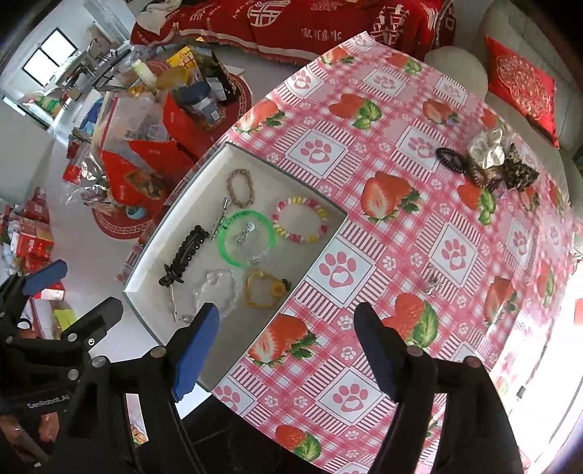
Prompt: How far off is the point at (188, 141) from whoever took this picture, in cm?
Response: ~46.7 centimeters

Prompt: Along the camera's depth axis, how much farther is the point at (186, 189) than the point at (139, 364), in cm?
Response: ~23.2 centimeters

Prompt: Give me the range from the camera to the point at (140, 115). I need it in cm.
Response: ~51.2 centimeters

